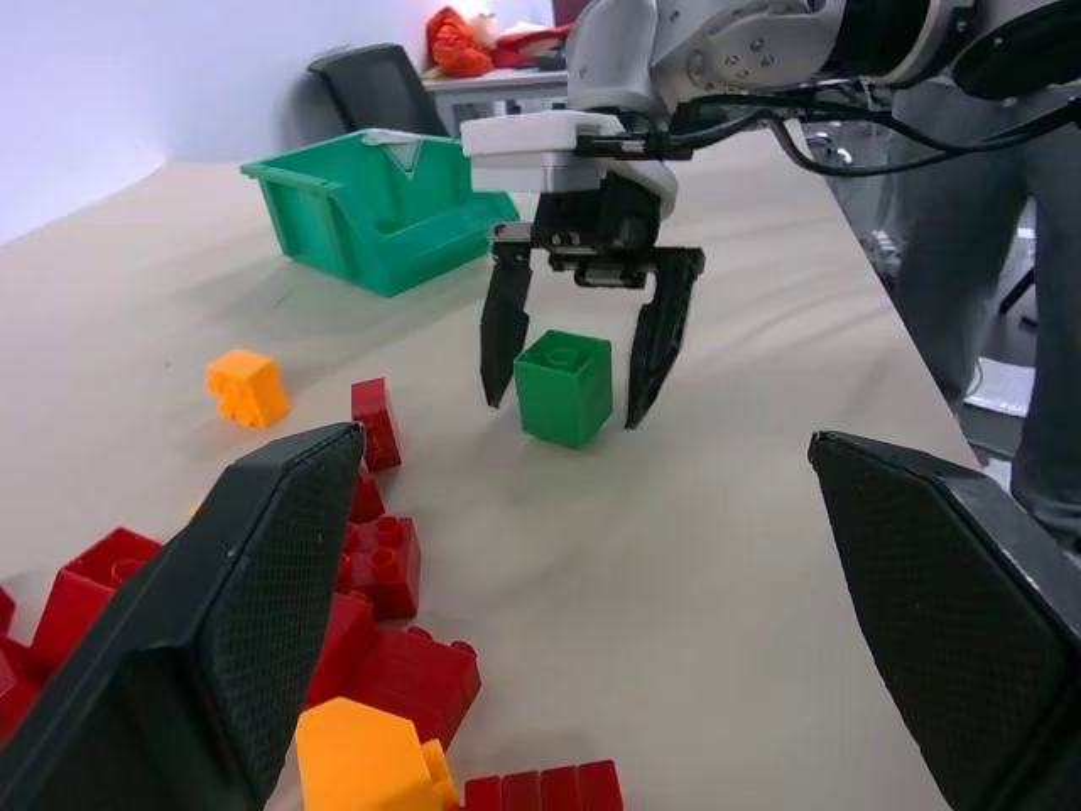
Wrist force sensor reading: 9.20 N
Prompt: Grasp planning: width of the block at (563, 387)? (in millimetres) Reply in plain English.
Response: I'd estimate 44 mm.

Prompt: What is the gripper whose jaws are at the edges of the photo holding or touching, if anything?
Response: It doesn't appear to be holding anything between its jaws.

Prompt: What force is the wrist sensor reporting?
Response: The wrist sensor is reporting 9.20 N.

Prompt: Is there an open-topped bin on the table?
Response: Yes, there is.

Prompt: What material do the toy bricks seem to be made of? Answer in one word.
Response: Plastic

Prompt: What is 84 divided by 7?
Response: 84 divided by 7 is 12.

